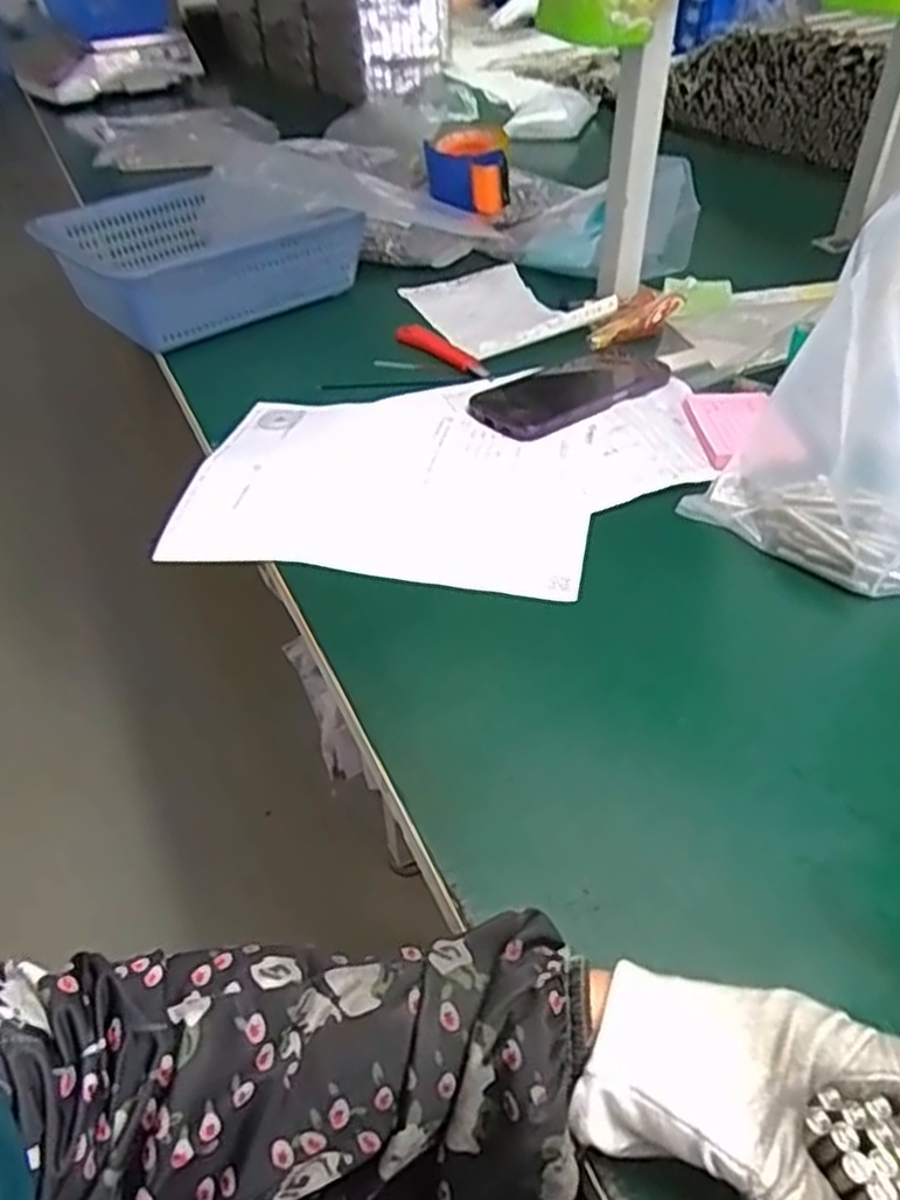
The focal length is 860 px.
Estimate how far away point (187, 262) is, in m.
0.858
